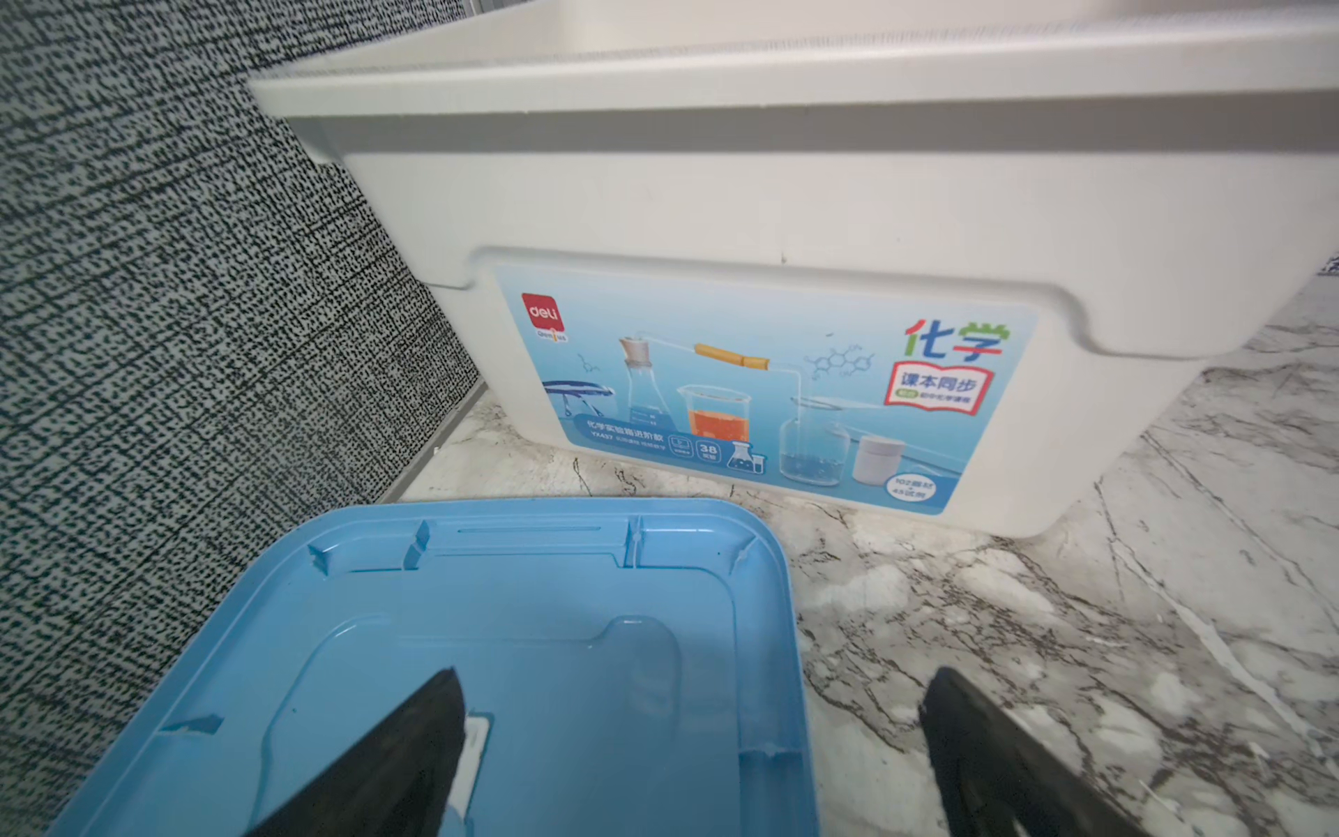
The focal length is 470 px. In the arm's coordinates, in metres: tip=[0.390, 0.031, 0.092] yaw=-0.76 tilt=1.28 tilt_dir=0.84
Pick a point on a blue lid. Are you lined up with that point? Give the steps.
Blue lid: at (607, 617)
Going straight down, the gripper lands at: (706, 798)
Error right in the image: about -0.039 m
Error up in the image: about 0.058 m
Image right, in the arm's axes = (cos(yaw), sin(yaw)) = (cos(-0.76), sin(-0.76)) = (0.725, -0.689)
Image up, in the arm's axes = (-sin(yaw), cos(yaw)) = (0.689, 0.725)
Move = error right * image right + error up * image up = -0.039 * (0.725, -0.689) + 0.058 * (0.689, 0.725) = (0.012, 0.069) m
Target = tip + move = (0.390, 0.031) + (0.012, 0.069) = (0.402, 0.100) m
Distance to move = sqrt(0.012^2 + 0.069^2) = 0.070 m
Lined up (within 0.02 m)? 0.070 >= 0.02, so no
